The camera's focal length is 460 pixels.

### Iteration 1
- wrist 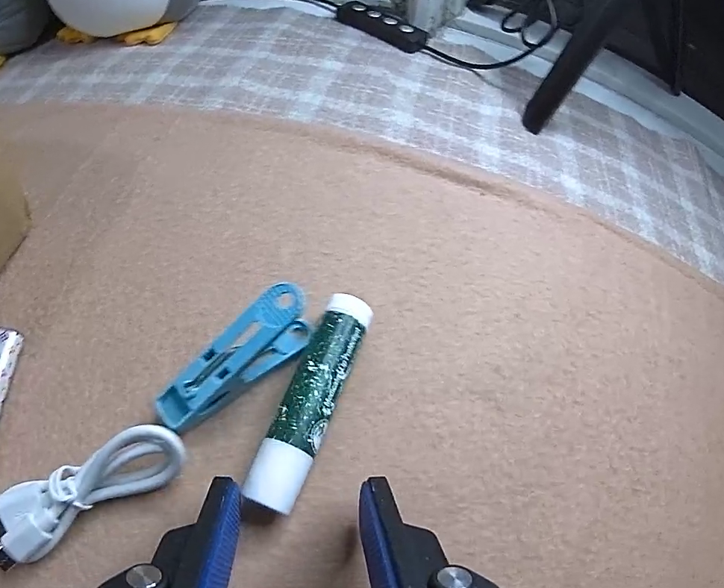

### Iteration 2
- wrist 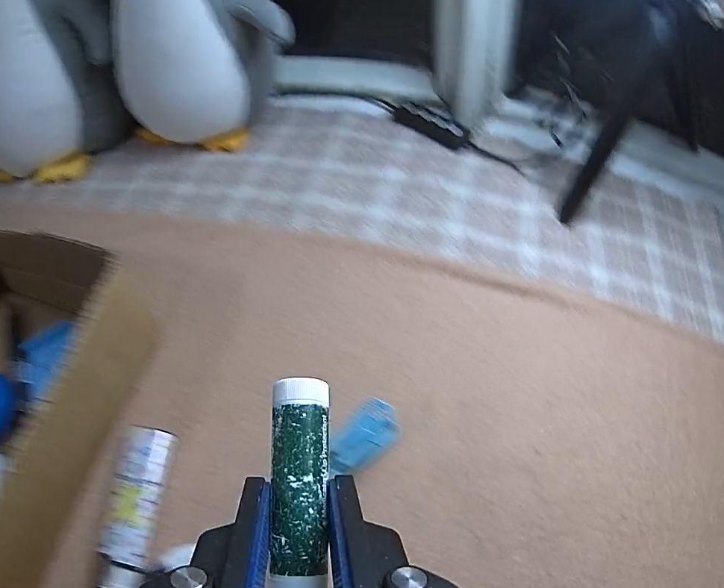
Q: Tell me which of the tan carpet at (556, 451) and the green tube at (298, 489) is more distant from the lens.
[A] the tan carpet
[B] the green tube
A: [A]
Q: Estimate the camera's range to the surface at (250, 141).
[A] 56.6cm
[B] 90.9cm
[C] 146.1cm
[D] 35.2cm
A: [D]
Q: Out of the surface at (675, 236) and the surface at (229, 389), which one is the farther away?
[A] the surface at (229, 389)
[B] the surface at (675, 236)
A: [B]
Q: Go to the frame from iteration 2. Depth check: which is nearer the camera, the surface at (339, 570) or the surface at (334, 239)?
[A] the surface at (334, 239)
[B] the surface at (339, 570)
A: [B]
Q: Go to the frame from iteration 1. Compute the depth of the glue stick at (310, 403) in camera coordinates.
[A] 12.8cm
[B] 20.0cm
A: [A]
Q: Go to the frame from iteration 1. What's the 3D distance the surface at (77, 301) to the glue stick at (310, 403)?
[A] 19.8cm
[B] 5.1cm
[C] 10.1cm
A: [C]
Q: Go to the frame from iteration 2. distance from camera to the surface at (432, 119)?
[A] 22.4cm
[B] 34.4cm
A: [B]
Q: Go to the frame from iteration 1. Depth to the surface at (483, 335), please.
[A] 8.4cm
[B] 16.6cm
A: [B]
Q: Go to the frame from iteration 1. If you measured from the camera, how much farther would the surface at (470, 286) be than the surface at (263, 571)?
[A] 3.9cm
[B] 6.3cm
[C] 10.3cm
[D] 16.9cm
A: [B]
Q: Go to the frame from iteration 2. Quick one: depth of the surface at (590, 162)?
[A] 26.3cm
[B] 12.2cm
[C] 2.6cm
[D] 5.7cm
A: [A]
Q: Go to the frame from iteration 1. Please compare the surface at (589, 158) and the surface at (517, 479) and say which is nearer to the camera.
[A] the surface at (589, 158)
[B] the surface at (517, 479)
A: [B]
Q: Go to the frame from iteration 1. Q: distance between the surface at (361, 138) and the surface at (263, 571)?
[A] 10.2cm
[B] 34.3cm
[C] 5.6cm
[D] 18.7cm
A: [D]
